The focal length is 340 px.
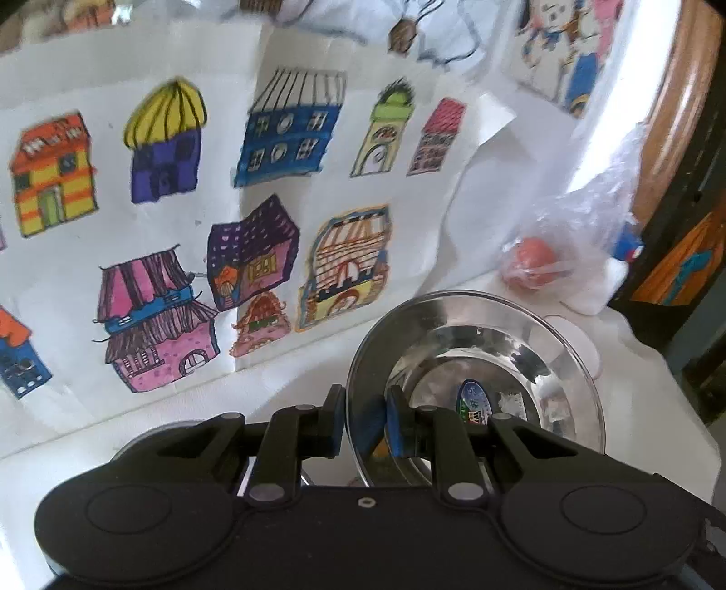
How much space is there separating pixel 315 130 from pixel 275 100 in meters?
0.031

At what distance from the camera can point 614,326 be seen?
416 mm

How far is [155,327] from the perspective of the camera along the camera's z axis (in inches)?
6.75

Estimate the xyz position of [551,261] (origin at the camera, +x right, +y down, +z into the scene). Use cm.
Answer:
(22.2, -6.4, 36.4)

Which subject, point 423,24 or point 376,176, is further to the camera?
point 376,176

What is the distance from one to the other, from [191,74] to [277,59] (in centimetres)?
3.9

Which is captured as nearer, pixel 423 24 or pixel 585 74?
pixel 423 24

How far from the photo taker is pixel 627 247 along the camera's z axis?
13.27 inches

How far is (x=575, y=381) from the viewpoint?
173mm

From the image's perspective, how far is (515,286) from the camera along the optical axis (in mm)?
399

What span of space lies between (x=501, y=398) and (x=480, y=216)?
0.709 ft

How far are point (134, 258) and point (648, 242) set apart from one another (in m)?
0.817

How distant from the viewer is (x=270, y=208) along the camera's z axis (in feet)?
0.567

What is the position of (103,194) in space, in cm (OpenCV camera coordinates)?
(-11.1, -5.1, 10.5)

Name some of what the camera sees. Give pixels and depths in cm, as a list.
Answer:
- shiny steel plate (477, 363): 19.0 cm

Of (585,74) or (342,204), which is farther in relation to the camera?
(585,74)

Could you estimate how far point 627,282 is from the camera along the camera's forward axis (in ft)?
2.001

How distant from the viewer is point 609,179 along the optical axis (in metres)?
0.277
